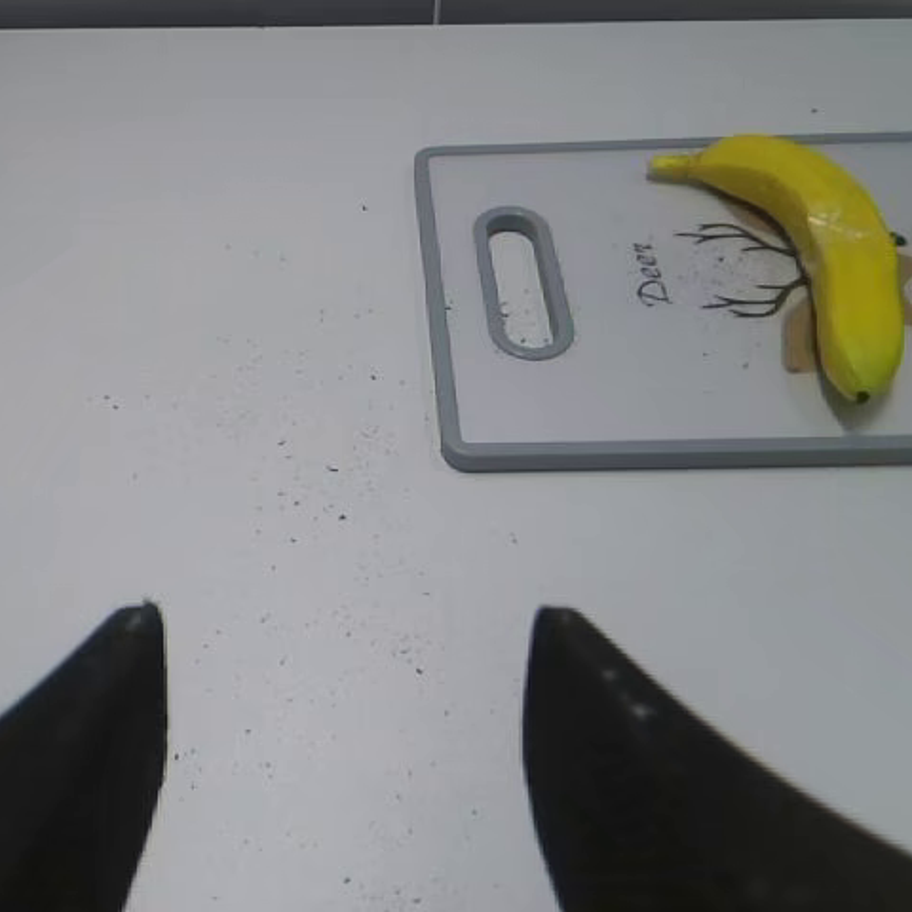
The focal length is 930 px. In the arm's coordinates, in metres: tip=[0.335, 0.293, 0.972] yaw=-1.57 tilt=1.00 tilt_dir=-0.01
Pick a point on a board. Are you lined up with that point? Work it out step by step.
Board: at (608, 411)
Going straight down, the gripper lands: below the picture
Gap right in the picture ~ 0.126 m
Gap up in the picture ~ 0.210 m
Picture right, in the arm's axes = (cos(yaw), sin(yaw)) = (cos(-1.57), sin(-1.57)) = (0.001, -1.000)
Picture up, in the arm's axes = (-sin(yaw), cos(yaw)) = (1.000, 0.001)
Move = gap right * picture right + gap up * picture up = 0.126 * (0.001, -1.000) + 0.210 * (1.000, 0.001) = (0.210, -0.126) m
Goal = tip + move = (0.335, 0.293) + (0.210, -0.126) = (0.545, 0.167) m
Length of the move = sqrt(0.210**2 + (-0.126)**2) = 0.245 m
Lined up (within 0.02 m)? 0.245 >= 0.02, so no
